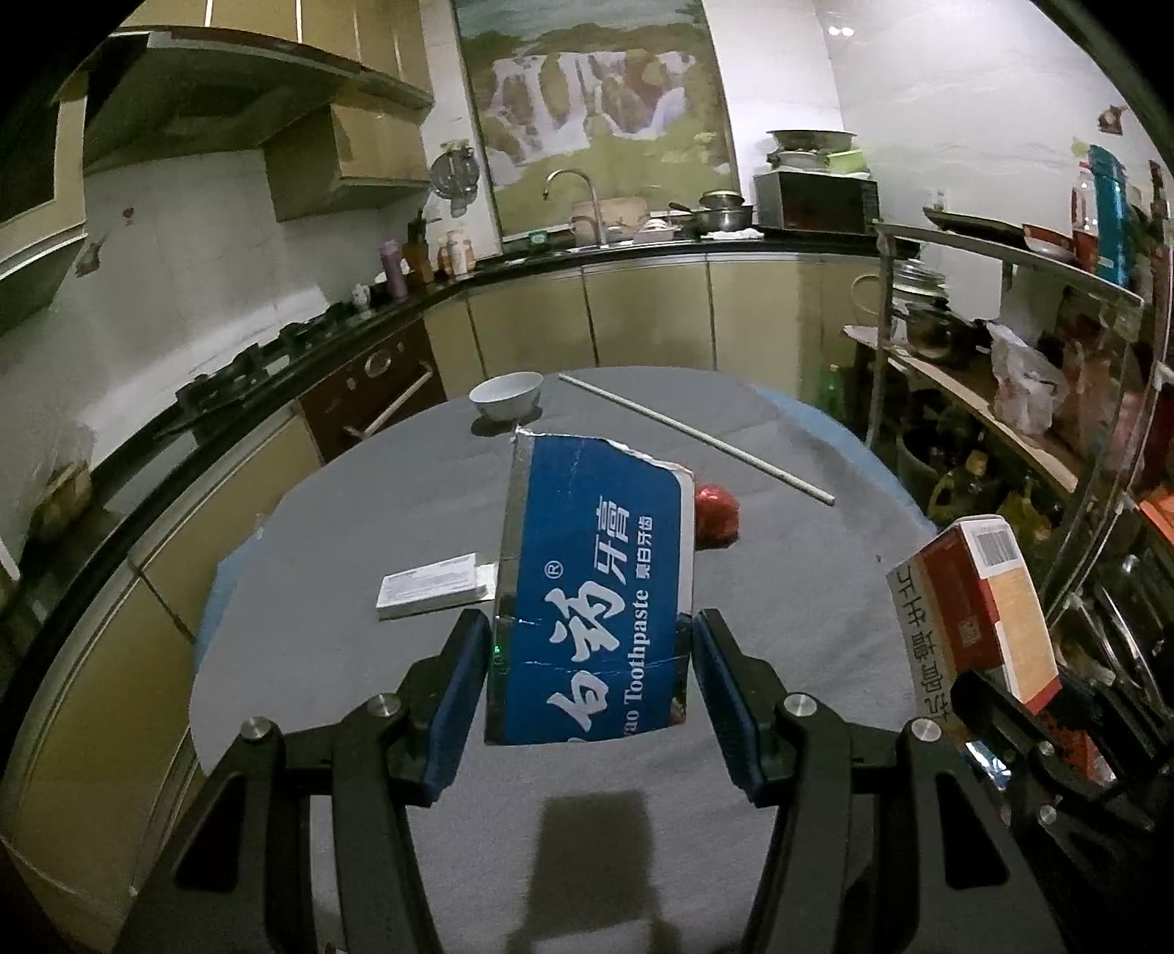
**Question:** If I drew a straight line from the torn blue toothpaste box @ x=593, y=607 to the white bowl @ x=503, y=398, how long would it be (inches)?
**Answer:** About 21.9 inches

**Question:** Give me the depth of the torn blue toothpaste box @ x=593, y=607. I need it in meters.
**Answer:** About 0.114 meters

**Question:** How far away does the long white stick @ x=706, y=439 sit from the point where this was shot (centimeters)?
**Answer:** About 54.4 centimeters

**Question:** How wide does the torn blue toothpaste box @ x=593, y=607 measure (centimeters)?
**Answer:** About 5.2 centimeters

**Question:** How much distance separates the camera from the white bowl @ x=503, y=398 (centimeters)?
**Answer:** About 62.9 centimeters

